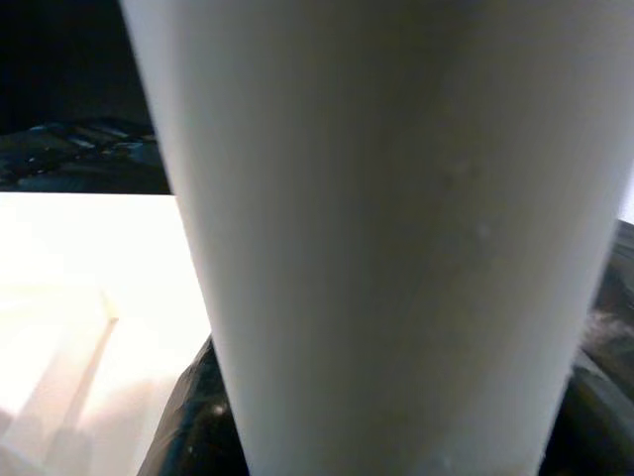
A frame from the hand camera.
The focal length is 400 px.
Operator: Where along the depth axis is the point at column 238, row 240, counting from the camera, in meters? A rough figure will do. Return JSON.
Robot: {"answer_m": 0.05}
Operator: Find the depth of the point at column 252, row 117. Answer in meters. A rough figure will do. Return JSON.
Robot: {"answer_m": 0.04}
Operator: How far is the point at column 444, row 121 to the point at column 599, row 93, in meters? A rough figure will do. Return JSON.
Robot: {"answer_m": 0.02}
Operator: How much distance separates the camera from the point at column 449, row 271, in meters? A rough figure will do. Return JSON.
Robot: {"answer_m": 0.05}
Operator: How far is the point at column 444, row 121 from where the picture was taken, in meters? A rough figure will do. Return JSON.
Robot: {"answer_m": 0.04}
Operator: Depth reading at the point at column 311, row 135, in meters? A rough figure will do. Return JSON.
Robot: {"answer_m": 0.04}
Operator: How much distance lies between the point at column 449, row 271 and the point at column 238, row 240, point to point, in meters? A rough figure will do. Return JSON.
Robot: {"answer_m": 0.03}
